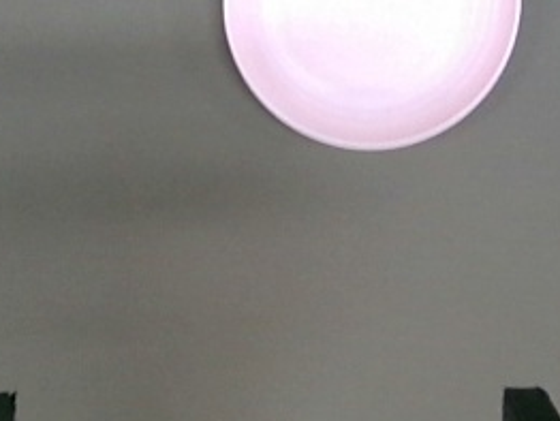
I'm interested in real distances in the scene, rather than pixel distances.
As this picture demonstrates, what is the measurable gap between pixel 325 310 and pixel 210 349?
93 millimetres

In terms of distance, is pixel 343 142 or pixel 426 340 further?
pixel 426 340

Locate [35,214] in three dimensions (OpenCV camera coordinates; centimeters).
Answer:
(-17.9, 0.2, 61.8)

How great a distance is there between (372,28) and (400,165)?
0.102 m

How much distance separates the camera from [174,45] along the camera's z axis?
574mm

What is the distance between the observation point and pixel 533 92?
57.5 centimetres

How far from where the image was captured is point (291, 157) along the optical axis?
0.597 meters

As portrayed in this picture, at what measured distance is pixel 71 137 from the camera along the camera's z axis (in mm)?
598

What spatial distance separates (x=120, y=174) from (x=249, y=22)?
0.148m

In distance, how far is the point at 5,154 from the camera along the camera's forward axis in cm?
60.4

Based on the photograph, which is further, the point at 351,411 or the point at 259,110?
the point at 351,411

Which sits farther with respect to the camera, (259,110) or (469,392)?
(469,392)

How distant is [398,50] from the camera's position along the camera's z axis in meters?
0.560

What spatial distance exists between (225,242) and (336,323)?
105 millimetres

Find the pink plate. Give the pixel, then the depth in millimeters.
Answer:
(368, 1), 550 millimeters

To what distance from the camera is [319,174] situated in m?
0.600

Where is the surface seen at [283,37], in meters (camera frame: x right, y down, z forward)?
(0.002, -0.119, 0.558)

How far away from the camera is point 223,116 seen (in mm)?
589
